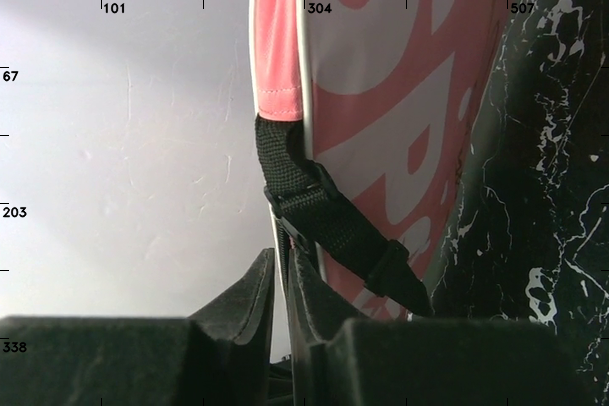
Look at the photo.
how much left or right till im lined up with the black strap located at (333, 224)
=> 0.020 metres right.
